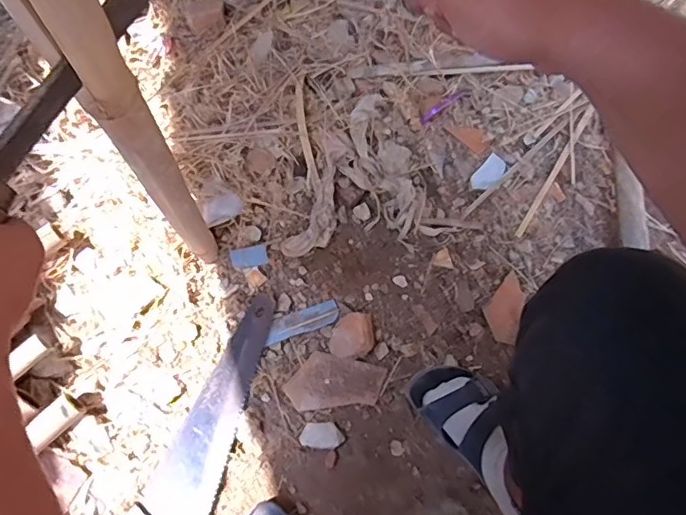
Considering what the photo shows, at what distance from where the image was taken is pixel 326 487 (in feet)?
2.577

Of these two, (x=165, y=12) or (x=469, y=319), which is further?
(x=165, y=12)

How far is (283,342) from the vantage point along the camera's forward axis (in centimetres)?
86.4

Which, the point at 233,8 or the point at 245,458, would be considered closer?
the point at 245,458

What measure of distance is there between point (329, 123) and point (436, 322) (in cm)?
41.5

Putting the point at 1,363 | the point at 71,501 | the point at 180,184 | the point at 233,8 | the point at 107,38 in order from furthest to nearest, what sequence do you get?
the point at 233,8 > the point at 71,501 > the point at 180,184 > the point at 107,38 > the point at 1,363

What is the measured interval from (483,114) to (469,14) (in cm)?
80.6

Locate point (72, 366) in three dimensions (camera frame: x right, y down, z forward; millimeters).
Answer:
(-434, 176, 846)

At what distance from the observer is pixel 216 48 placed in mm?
1062

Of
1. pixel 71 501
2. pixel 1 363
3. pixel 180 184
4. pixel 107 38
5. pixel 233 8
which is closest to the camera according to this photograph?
pixel 1 363

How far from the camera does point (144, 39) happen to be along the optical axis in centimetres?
113.7

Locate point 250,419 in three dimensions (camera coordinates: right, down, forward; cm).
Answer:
(-14.2, 25.0, 81.2)

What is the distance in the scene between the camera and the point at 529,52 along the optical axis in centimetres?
26.2

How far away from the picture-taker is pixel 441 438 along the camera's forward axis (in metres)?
0.802

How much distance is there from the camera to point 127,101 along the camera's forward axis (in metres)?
0.380

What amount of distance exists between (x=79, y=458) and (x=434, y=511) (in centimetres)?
52.8

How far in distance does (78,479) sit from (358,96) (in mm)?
793

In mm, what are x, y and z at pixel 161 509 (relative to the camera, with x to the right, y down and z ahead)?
(-262, 364, 762)

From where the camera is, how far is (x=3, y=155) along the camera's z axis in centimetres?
29.3

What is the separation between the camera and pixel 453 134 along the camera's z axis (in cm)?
100.6

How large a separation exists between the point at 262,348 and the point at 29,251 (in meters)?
0.586

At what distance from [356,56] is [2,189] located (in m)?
0.853

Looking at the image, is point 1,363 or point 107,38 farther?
point 107,38
